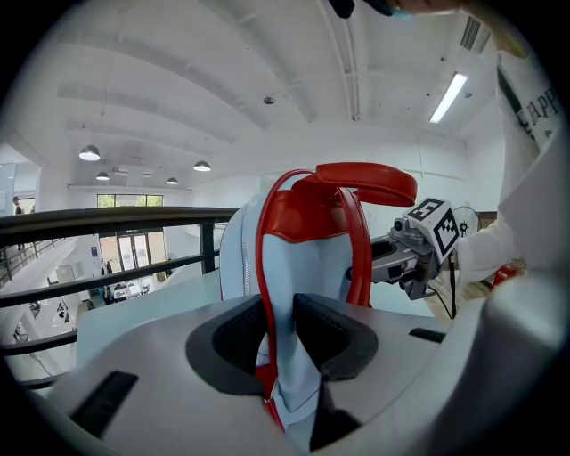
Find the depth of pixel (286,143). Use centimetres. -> 392.4
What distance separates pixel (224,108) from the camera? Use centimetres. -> 284.2
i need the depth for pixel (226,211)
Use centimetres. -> 72.9
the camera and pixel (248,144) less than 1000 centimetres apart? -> Yes
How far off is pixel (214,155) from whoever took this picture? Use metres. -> 5.448
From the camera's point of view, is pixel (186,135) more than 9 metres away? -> No
